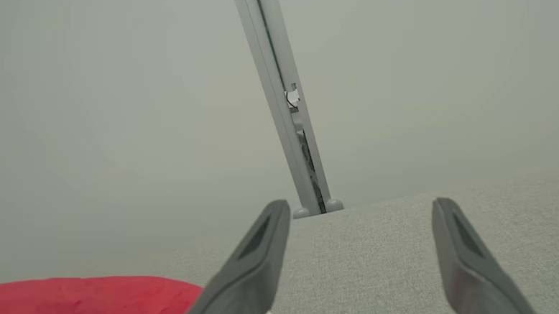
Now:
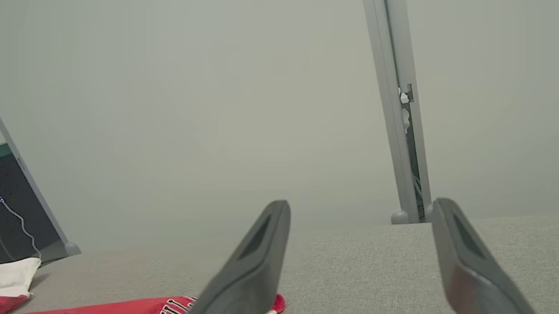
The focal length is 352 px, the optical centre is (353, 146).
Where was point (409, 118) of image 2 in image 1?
[299, 117]
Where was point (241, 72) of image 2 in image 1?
[111, 83]
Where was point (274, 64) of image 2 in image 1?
[148, 71]
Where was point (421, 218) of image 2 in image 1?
[323, 212]
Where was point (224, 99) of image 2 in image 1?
[94, 113]
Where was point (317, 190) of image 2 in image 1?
[213, 198]
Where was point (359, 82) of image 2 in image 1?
[243, 85]
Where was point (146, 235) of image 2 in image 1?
[19, 275]
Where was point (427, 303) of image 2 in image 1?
[302, 288]
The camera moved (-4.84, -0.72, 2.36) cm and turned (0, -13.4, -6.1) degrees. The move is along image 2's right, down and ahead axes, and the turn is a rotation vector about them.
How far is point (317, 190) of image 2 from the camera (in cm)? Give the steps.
In image 1: (213, 198)
Lens distortion: small
With the camera's turn undone = (213, 198) rotated by (0, 13.4, 6.1) degrees = (297, 185)
Disparity in x = 297 − 317 = -20 px
Pixels from centre = 297 − 353 = -56 px
Depth = (focal length × move right − pixels from centre × move ahead) / disparity = (352 × (-4.84) − (-56) × 2.36) / (-20) = (-1703.68 − (-132.16)) / (-20) = -1571.52 / (-20) = 78.6 cm
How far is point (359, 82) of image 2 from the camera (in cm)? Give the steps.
In image 1: (243, 85)
Lens distortion: small
With the camera's turn undone = (243, 85) rotated by (0, 13.4, 6.1) degrees = (335, 81)
Disparity in x = 335 − 359 = -24 px
Pixels from centre = 335 − 353 = -18 px
Depth = (focal length × move right − pixels from centre × move ahead) / disparity = (352 × (-4.84) − (-18) × 2.36) / (-24) = (-1703.68 − (-42.48)) / (-24) = -1661.2 / (-24) = 69.2 cm
